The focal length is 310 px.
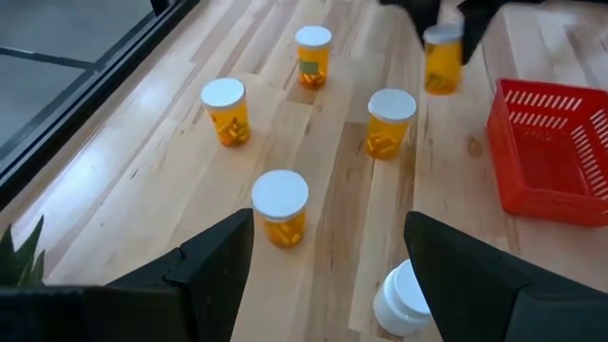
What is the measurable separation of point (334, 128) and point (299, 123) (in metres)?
0.044

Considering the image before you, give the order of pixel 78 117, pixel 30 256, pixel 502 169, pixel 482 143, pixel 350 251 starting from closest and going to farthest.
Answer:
pixel 30 256 → pixel 350 251 → pixel 502 169 → pixel 482 143 → pixel 78 117

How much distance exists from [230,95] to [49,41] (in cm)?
249.2

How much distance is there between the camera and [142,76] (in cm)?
43.7

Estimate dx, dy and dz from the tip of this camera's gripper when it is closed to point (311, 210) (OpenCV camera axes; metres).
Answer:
(-0.005, 0.018, 0.197)

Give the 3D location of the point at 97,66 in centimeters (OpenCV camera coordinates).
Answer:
(-127.4, -65.6, 185.8)

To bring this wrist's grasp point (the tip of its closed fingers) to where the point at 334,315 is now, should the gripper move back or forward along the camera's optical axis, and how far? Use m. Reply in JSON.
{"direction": "forward", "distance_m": 0.139}

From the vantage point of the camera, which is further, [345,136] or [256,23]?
[256,23]

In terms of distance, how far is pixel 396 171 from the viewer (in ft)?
1.090

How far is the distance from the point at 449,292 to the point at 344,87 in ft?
1.202

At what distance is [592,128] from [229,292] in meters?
0.415

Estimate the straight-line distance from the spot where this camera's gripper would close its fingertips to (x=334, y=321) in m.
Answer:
0.170

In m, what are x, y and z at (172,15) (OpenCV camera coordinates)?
(-0.226, -0.266, 0.514)

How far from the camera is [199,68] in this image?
1.463ft

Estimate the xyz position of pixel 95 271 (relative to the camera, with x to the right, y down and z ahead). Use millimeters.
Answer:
(-189, 88, 273)

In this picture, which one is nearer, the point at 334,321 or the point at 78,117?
the point at 334,321

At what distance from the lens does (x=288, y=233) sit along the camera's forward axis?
0.862 feet

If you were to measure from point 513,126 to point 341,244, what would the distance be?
257 mm

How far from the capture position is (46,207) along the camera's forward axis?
1.024ft

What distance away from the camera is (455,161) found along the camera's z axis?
0.340 metres

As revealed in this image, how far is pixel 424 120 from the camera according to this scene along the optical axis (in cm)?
37.8

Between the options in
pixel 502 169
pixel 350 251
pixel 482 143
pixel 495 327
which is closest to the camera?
pixel 495 327

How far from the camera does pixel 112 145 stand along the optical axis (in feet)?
1.183

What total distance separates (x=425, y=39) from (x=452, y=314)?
0.312m

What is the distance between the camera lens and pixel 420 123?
0.374 m

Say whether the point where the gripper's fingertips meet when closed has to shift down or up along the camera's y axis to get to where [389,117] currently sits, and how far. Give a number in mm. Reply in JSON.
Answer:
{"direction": "up", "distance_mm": 72}

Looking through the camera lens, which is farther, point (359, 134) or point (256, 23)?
point (256, 23)
